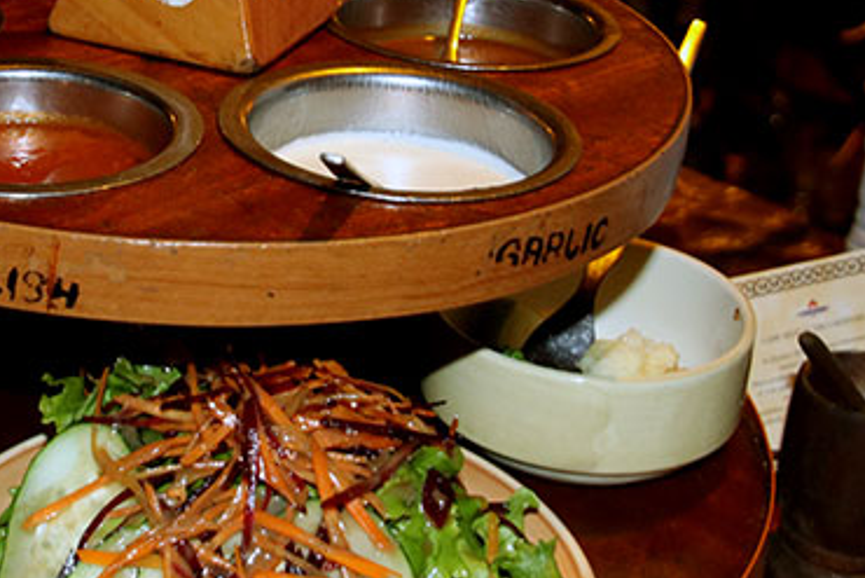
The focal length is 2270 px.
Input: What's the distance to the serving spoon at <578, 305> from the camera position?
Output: Depth: 677 millimeters.
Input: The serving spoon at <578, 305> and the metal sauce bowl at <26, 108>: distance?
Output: I'd say 176 millimeters.
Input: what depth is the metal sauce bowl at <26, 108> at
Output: 645 millimeters or so.
